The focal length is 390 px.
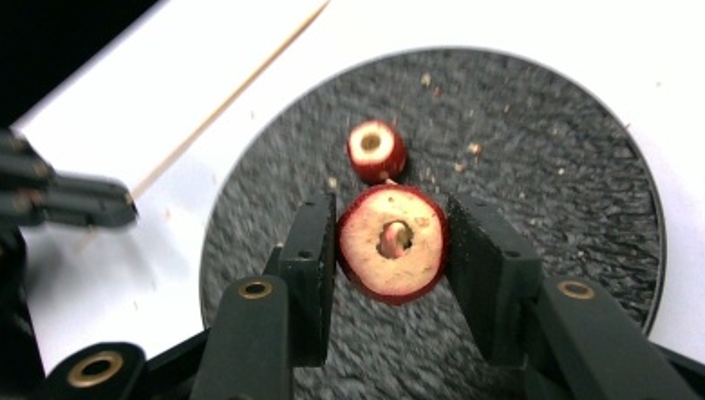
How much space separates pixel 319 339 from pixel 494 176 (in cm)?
13.8

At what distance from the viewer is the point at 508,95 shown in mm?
194

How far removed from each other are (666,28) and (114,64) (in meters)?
0.473

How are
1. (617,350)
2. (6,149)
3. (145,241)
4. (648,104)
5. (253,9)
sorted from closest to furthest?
(617,350) → (648,104) → (6,149) → (145,241) → (253,9)

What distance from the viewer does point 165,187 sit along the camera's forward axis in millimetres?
286

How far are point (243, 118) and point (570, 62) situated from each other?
216 mm

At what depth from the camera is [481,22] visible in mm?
249

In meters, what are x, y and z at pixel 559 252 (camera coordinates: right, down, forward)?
(0.083, 0.021, 0.155)

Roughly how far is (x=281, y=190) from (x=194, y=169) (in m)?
0.096

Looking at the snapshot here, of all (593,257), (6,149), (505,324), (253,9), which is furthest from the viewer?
(253,9)

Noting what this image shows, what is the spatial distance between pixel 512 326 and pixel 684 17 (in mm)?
223

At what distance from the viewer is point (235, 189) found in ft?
0.748

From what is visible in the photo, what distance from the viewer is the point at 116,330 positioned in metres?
0.238

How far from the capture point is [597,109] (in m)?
0.169

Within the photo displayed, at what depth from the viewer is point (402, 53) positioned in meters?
0.229

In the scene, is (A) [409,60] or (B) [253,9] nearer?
(A) [409,60]

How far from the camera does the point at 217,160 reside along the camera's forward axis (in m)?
0.279

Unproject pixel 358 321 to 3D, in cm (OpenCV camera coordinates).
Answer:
(0.3, 5.4, 17.6)

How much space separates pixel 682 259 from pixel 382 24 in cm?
22.9

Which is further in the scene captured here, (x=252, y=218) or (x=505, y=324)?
(x=252, y=218)

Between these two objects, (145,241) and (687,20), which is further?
(145,241)

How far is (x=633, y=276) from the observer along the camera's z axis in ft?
0.446

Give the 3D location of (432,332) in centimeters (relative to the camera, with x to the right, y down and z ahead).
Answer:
(3.3, 5.4, 16.1)
